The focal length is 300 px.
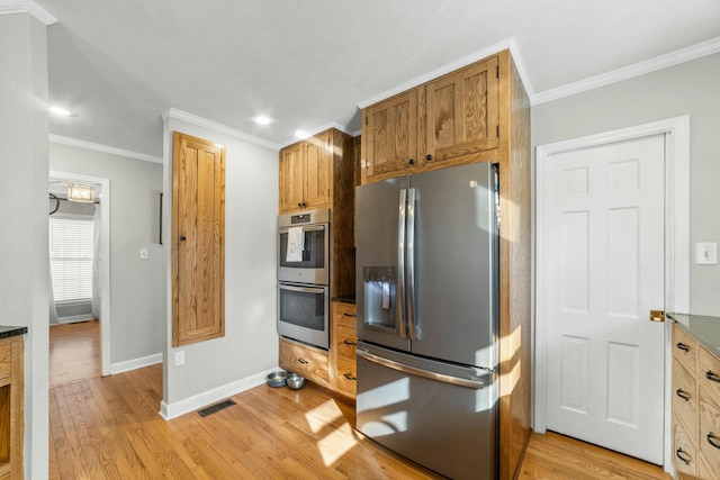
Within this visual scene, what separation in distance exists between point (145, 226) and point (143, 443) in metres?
2.46

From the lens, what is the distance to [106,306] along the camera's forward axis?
10.7 feet

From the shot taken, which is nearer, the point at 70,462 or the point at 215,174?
the point at 70,462

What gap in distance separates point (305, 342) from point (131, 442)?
1.40 m

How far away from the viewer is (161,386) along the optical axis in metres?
2.99

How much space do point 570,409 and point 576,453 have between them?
0.26 m

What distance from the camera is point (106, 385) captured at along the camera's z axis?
302cm

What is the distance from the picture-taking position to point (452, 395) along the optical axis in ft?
5.43

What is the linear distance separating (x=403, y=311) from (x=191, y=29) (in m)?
1.92

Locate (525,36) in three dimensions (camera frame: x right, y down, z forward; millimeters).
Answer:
(881, -1080, 1594)

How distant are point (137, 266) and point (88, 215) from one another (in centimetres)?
375

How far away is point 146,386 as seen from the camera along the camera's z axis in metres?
2.98

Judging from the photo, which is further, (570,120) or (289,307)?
(289,307)

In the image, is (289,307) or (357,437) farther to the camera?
(289,307)

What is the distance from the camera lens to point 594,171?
79.7 inches

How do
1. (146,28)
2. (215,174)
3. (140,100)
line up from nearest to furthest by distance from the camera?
(146,28) → (140,100) → (215,174)

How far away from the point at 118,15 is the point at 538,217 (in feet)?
9.00

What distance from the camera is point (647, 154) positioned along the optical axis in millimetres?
1867

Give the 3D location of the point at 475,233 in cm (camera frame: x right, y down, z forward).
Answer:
(62, -4, 160)

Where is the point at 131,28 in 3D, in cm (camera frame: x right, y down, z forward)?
(-119, -110, 156)

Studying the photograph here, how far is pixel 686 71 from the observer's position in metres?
1.75

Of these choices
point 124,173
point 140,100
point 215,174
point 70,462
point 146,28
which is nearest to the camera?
point 146,28

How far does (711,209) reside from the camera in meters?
1.67
